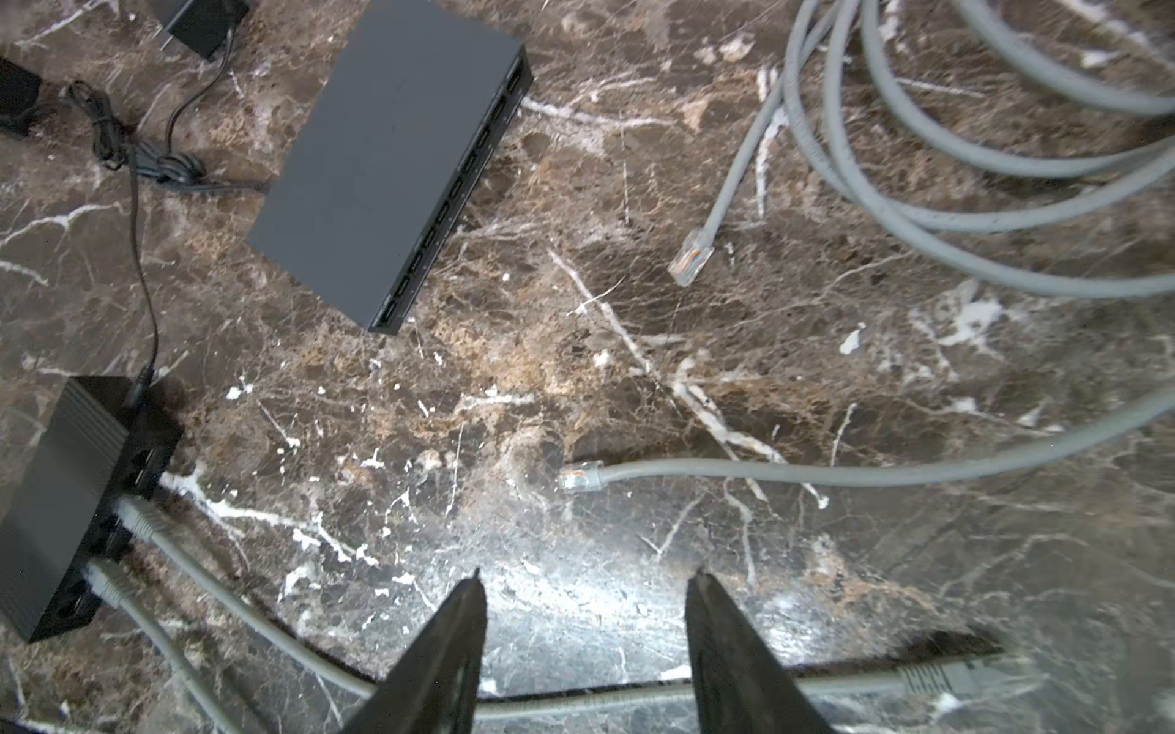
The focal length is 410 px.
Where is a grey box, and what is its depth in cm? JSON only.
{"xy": [430, 77], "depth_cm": 21.7}
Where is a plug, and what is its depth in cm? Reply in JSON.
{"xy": [202, 24], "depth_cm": 27.5}
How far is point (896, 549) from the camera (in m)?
0.172
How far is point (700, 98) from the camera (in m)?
0.208
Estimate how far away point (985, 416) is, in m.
0.169
